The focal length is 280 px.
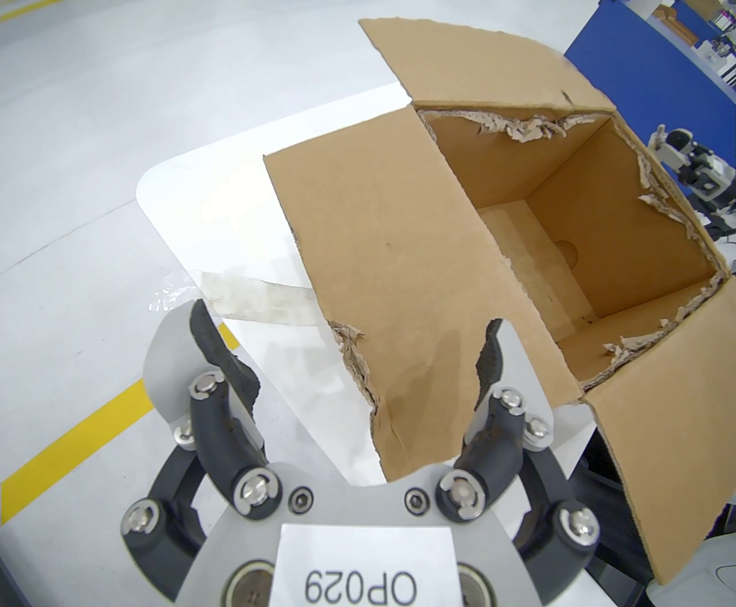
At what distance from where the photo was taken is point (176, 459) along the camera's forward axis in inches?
3.14

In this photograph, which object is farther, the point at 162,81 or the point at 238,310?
the point at 162,81

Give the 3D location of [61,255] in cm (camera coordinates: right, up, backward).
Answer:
(-34.0, 6.1, -29.2)

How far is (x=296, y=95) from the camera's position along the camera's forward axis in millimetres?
460

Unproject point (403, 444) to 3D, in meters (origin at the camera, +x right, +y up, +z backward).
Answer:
(0.024, -0.072, -0.146)

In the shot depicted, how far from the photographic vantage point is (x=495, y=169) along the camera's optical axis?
0.320 m

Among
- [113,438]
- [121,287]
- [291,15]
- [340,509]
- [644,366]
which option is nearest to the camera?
[340,509]

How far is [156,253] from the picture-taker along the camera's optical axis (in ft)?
1.011

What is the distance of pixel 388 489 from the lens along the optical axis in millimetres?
62

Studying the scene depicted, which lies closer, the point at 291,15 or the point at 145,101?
the point at 145,101

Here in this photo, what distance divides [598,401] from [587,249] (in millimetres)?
308

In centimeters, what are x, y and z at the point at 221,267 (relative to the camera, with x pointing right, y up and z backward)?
(-14.8, 4.5, -29.5)

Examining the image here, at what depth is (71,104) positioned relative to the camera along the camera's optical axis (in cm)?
36.9

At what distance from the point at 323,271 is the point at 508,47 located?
1.118 ft

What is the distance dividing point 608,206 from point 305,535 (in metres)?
0.468

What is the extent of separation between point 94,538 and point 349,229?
0.344 metres

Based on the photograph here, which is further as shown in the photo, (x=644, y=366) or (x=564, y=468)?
(x=564, y=468)

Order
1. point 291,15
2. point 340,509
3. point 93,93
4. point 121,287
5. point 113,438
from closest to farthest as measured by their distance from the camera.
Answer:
point 340,509 → point 113,438 → point 121,287 → point 93,93 → point 291,15

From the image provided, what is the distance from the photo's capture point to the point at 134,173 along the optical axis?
34.7 cm

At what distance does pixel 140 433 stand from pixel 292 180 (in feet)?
0.890

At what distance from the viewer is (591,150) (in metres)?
0.330

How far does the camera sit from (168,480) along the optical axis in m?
0.075

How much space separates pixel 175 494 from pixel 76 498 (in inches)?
11.04
